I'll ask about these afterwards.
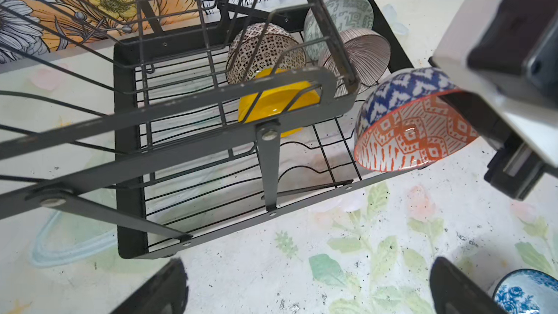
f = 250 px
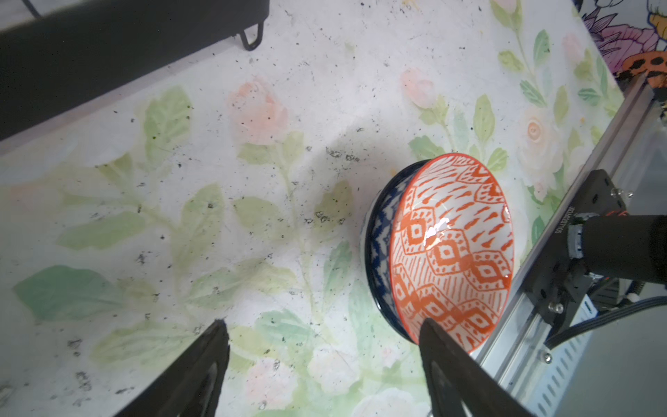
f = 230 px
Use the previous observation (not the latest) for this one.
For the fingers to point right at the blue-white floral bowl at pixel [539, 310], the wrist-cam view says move down.
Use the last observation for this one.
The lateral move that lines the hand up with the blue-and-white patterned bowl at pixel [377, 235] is 0.03m to the right.
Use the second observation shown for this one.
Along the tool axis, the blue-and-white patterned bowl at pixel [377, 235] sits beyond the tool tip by 0.05m.
